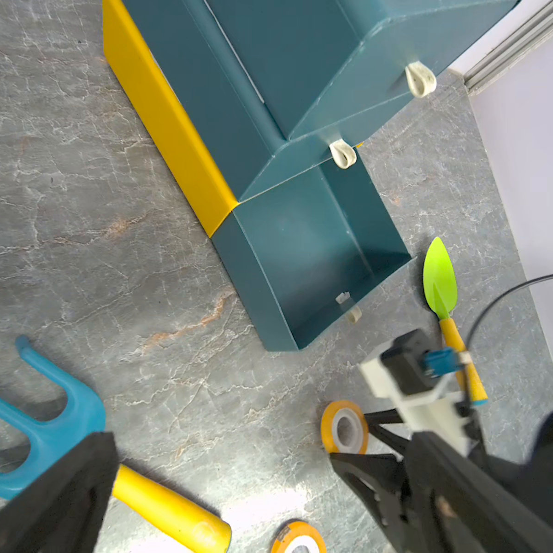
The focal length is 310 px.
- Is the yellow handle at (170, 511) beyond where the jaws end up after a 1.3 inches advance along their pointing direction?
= yes
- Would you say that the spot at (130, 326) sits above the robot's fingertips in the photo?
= yes
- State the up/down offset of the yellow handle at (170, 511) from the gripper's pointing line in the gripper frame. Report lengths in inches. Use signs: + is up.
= -6
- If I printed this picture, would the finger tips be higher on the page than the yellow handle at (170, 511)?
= yes
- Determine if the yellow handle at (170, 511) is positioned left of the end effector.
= yes
